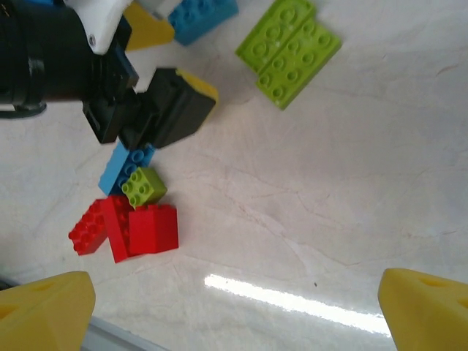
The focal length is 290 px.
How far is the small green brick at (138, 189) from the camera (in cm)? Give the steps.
Actual span ≈ 3.6 cm
Endpoints: (127, 197), (159, 177)
Span in the image = √((159 - 127)² + (197 - 177)²) = 38 px
Distance = focal length × actual span / span in the image = 290 × 3.6 / 38 = 27.5 cm
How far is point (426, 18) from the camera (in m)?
0.185
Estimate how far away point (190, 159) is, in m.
0.273
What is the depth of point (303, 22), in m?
0.215
